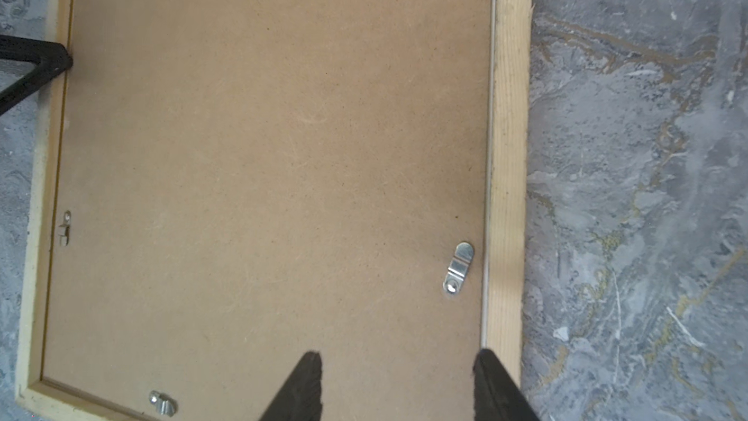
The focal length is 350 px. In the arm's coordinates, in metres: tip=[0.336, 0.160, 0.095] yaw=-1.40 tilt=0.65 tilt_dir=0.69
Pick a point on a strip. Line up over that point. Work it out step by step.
Strip: pixel (510, 77)
Where the gripper would land: (452, 296)
Offset right in the image ≈ 0.029 m
Offset up in the image ≈ 0.093 m
Image right, in the arm's axes = (cos(yaw), sin(yaw)) = (cos(-1.40), sin(-1.40)) = (0.170, -0.985)
Image up, in the arm's axes = (-sin(yaw), cos(yaw)) = (0.985, 0.170)
Move = offset right × image right + offset up × image up = 0.029 × (0.170, -0.985) + 0.093 × (0.985, 0.170) = (0.097, -0.013) m
Goal = tip + move = (0.336, 0.160) + (0.097, -0.013) = (0.433, 0.147) m
Distance to move = √(0.097² + (-0.013)²) = 0.098 m
Lined up already (within 0.02 m)? 0.098 ≥ 0.02, so no
